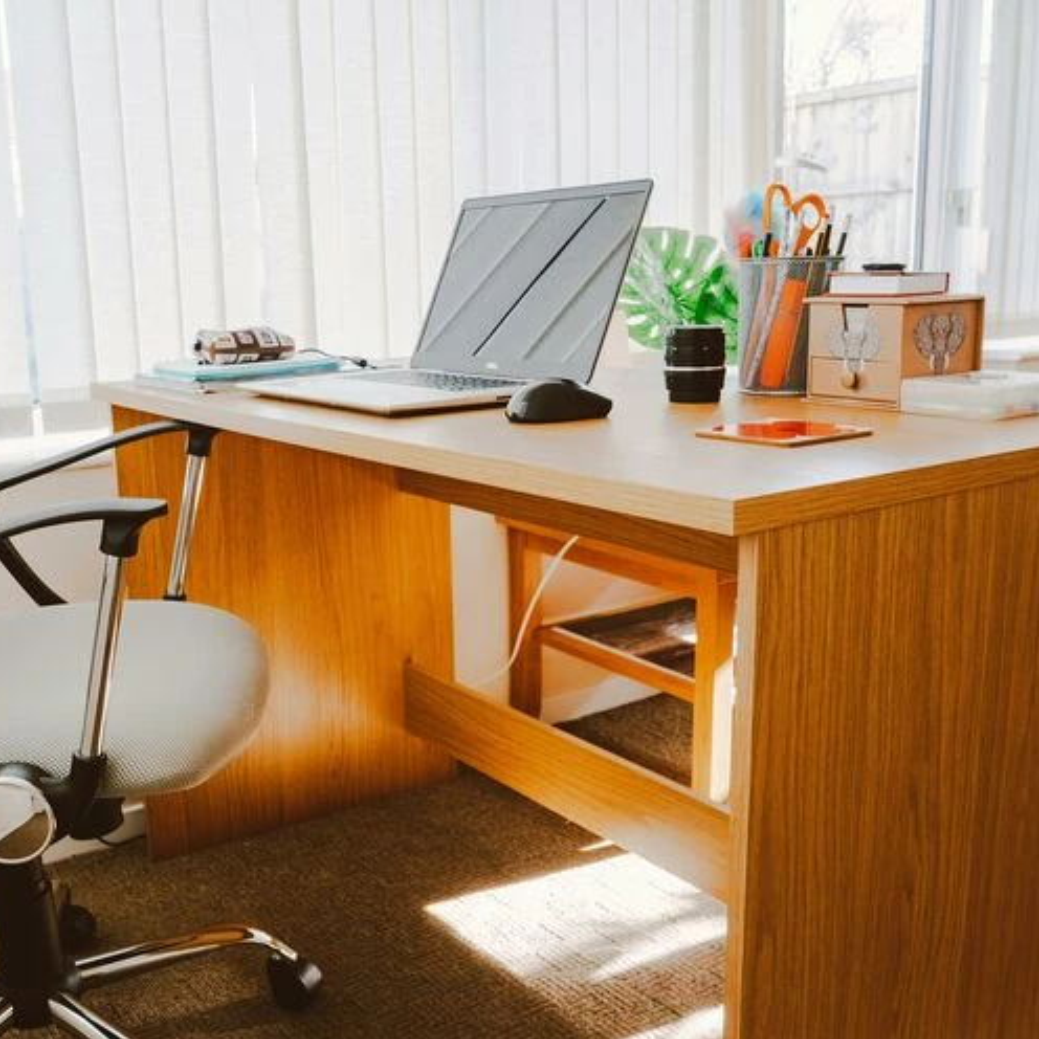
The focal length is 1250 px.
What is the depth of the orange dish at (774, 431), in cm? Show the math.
Edges: (697, 433), (871, 433)
True size across the line of sight: about 16.2 cm
Apparent size = 871 - 697 = 174 px
Depth = focal length * true size / apparent size = 1250 * 16.2 / 174 = 116.4 cm
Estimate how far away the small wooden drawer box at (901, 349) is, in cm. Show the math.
Edges: (807, 349), (983, 349)
True size across the line of sight: about 19.5 cm
Apparent size = 983 - 807 = 176 px
Depth = focal length * true size / apparent size = 1250 * 19.5 / 176 = 138.5 cm
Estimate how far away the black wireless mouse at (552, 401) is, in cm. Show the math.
Edges: (505, 407), (611, 400)
True size across the line of sight: about 11.3 cm
Apparent size = sqrt((611 - 505)^2 + (407 - 400)^2) = 106 px
Depth = focal length * true size / apparent size = 1250 * 11.3 / 106 = 133.3 cm
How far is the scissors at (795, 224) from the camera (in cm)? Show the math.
Edges: (779, 182), (779, 257)
True size across the line of sight: about 9.1 cm
Apparent size = 257 - 182 = 75 px
Depth = focal length * true size / apparent size = 1250 * 9.1 / 75 = 151.7 cm
